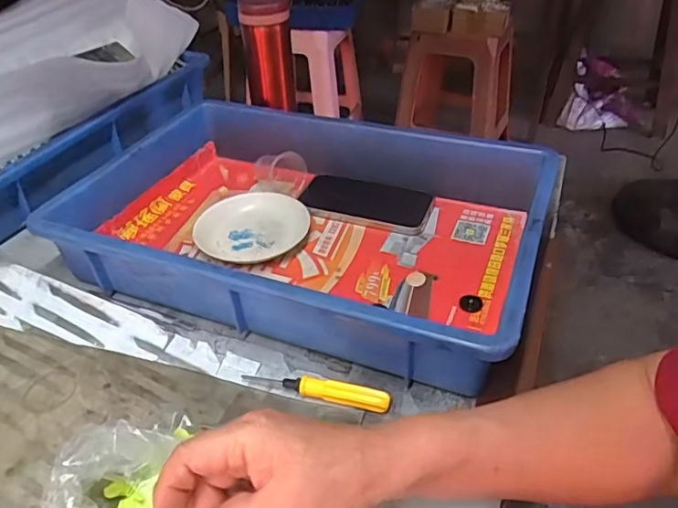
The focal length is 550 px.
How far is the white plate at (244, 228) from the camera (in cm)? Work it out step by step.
Edge pixels: (193, 228), (309, 228)
Actual size across the view ≈ 12.7 cm
Apparent size = 309 - 193 = 116 px
Depth = focal length × actual size / apparent size = 550 × 12.7 / 116 = 60.2 cm
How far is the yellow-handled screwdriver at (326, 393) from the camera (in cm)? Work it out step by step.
Edge pixels: (243, 374), (391, 407)
Actual size across the view ≈ 11.7 cm
Apparent size = √((391 - 243)² + (407 - 374)²) = 152 px
Depth = focal length × actual size / apparent size = 550 × 11.7 / 152 = 42.3 cm
